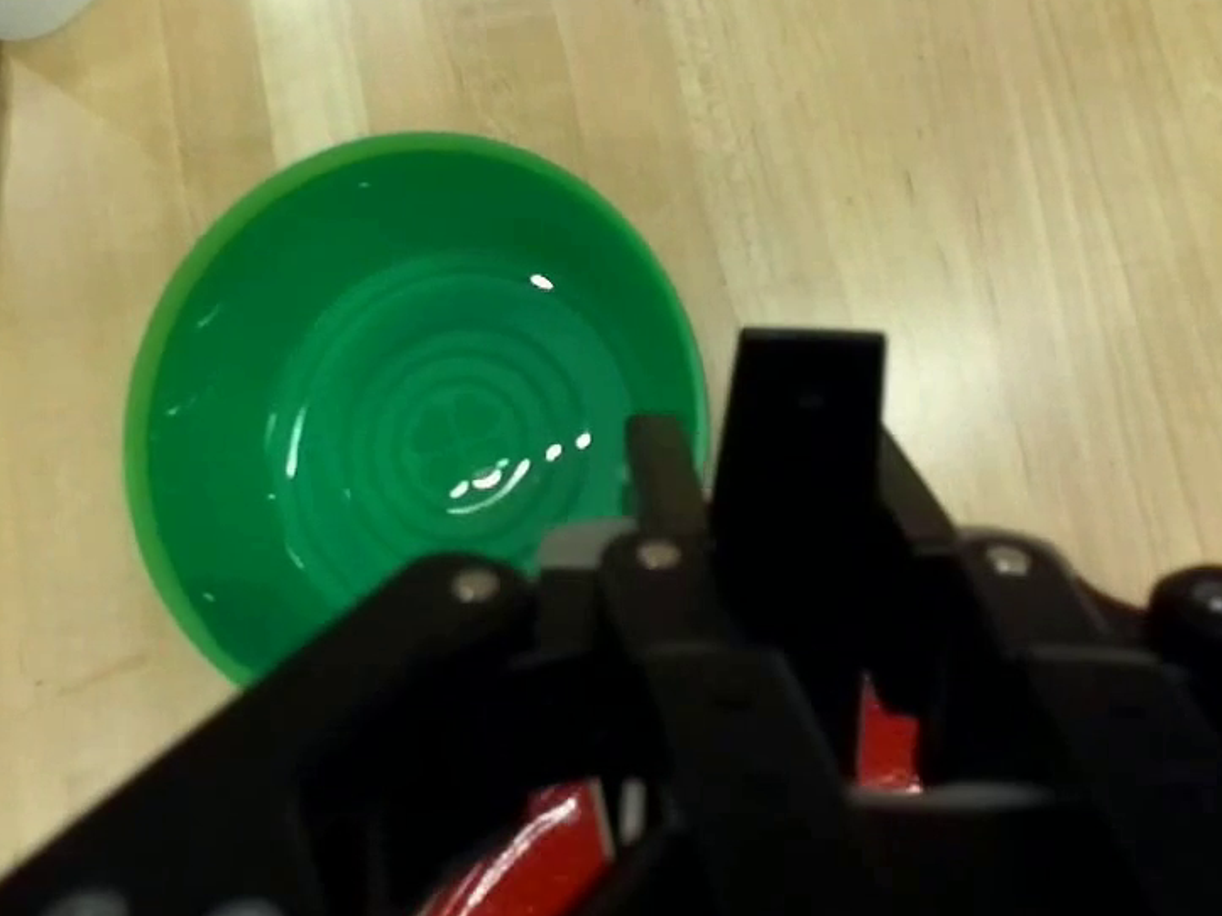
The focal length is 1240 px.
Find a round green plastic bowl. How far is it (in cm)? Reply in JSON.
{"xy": [416, 335], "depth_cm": 29.4}
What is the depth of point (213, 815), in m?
0.088
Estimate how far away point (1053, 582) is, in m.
0.124
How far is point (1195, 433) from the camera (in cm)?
26.7
